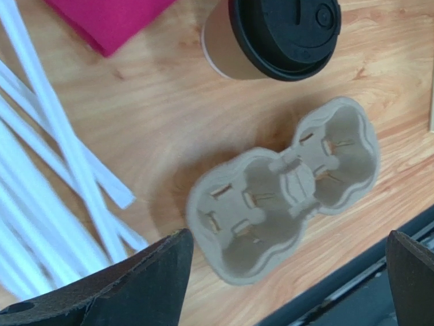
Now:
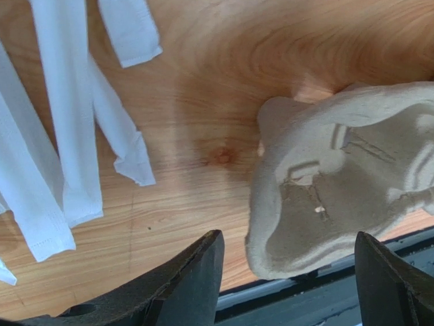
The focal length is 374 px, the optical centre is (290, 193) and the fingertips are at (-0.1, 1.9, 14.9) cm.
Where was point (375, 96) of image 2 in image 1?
[221, 167]
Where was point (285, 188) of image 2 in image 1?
[235, 239]
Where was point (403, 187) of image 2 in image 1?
[290, 205]
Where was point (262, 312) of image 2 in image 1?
out of view
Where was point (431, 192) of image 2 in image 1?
[320, 202]
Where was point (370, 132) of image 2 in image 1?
[258, 188]
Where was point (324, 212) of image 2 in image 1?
[259, 240]
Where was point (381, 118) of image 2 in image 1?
[237, 174]
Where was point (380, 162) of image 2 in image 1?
[272, 199]
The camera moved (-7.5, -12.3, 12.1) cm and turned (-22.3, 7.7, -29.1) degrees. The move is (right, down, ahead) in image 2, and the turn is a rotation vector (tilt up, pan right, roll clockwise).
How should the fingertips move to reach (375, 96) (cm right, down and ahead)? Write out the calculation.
Match in image 1: (221, 167)
Lens distortion: small
With the camera's turn undone = (221, 167) rotated by (22.3, -7.7, 29.1) degrees = (222, -40)
Disparity in x = 222 - 375 = -153 px
Pixels from centre = 222 - 290 = -68 px
Depth = (focal length · move right - pixels from centre · move ahead) / disparity = (374 · (-7.5) - (-68) · 12.1) / (-153) = (-2805 - (-822.8)) / (-153) = -1982.2 / (-153) = 13.0 cm
Right of the camera = (x - centre x) · depth / focal length = (375 - 290) · 13.0 / 374 = 3.0 cm
Down from the camera = (y - centre y) · depth / focal length = (96 - 193) · 13.0 / 374 = -3.4 cm
Offset = (right, down, depth) - fingertips = (3.0, -3.4, 13.0) - (-0.1, 1.9, 14.9) = (3.1, -5.3, -1.9) cm
Between the fingers? no
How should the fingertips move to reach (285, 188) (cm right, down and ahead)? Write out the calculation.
Match in image 1: (235, 239)
Lens distortion: small
With the camera's turn undone = (235, 239) rotated by (22.3, -7.7, 29.1) degrees = (202, 47)
Disparity in y = 47 - 188 = -141 px
Pixels from centre = 47 - 193 = -146 px
Depth = (focal length · move down - pixels from centre · move ahead) / disparity = (374 · (-12.3) - (-146) · 12.1) / (-141) = (-4600.2 - (-1766.6)) / (-141) = -2833.6 / (-141) = 20.1 cm
Right of the camera = (x - centre x) · depth / focal length = (285 - 290) · 20.1 / 374 = -0.3 cm
Down from the camera = (y - centre y) · depth / focal length = (188 - 193) · 20.1 / 374 = -0.3 cm
Offset = (right, down, depth) - fingertips = (-0.3, -0.3, 20.1) - (-0.1, 1.9, 14.9) = (-0.2, -2.2, 5.2) cm
Between the fingers? no
